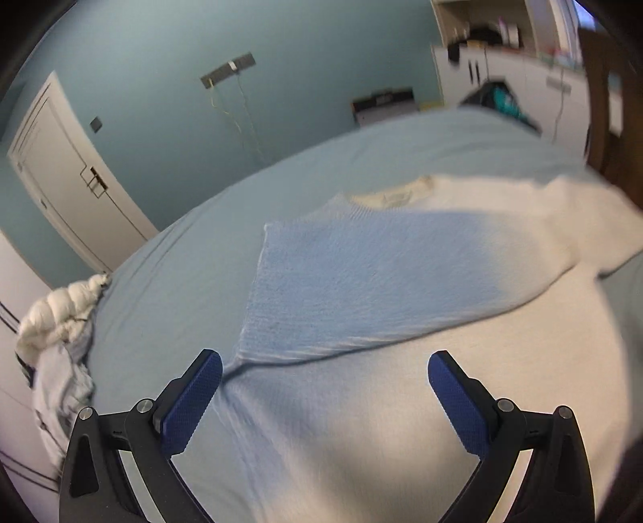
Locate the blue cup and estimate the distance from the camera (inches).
I don't see a blue cup.
